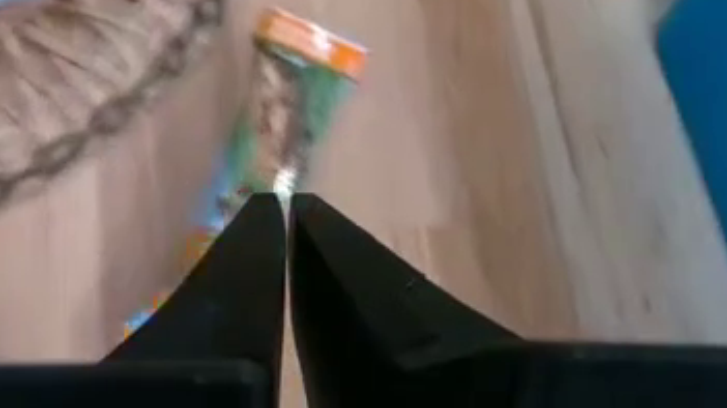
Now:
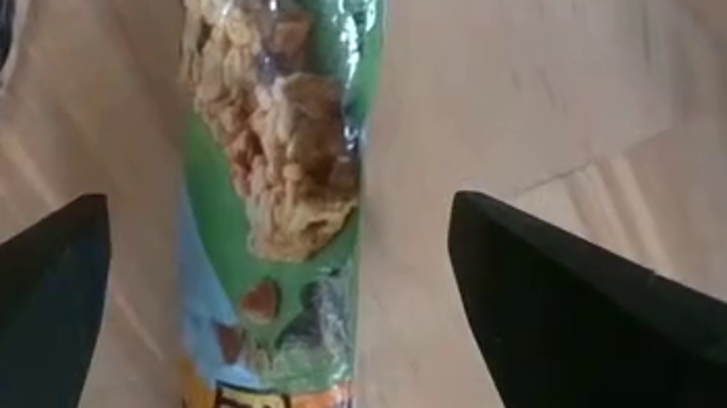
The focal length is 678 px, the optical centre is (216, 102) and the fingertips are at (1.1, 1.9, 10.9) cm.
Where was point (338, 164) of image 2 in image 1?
[297, 150]
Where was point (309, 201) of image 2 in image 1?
[280, 160]
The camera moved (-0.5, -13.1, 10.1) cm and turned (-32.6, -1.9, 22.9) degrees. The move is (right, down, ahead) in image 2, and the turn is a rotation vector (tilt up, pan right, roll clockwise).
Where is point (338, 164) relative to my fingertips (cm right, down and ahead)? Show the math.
Match in image 1: (297, 150)
Lens distortion: small
Corrected for the turn = (297, 150) rotated by (32.6, 1.9, -22.9) degrees = (262, -305)
Shift in y = -305 - 164 = -469 px
Pixels from centre = -305 - 102 = -407 px
Depth = (focal length * move down - pixels from centre * move ahead) / shift = (678 * (-13.1) - (-407) * 10.1) / (-469) = (-8881.8 - (-4110.7)) / (-469) = -4771.1 / (-469) = 10.2 cm
Right of the camera = (x - centre x) * depth / focal length = (338 - 216) * 10.2 / 678 = 1.8 cm
Down from the camera = (y - centre y) * depth / focal length = (164 - 102) * 10.2 / 678 = 0.9 cm
From the fingertips = (right, down, depth) - fingertips = (1.8, 0.9, 10.2) - (1.1, 1.9, 10.9) = (0.7, -1.0, -0.7) cm
Between the fingers? maybe
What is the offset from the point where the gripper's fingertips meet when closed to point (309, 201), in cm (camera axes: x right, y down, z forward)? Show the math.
Match in image 1: (280, 160)
Lens distortion: small
Corrected for the turn = (280, 160) rotated by (32.6, 1.9, -22.9) degrees = (248, -284)
Shift in y = -284 - 201 = -485 px
Pixels from centre = -284 - 102 = -386 px
Depth = (focal length * move down - pixels from centre * move ahead) / shift = (678 * (-13.1) - (-386) * 10.1) / (-485) = (-8881.8 - (-3898.6)) / (-485) = -4983.2 / (-485) = 10.3 cm
Right of the camera = (x - centre x) * depth / focal length = (309 - 216) * 10.3 / 678 = 1.4 cm
Down from the camera = (y - centre y) * depth / focal length = (201 - 102) * 10.3 / 678 = 1.5 cm
From the fingertips = (right, down, depth) - fingertips = (1.4, 1.5, 10.3) - (1.1, 1.9, 10.9) = (0.3, -0.4, -0.6) cm
Between the fingers? yes
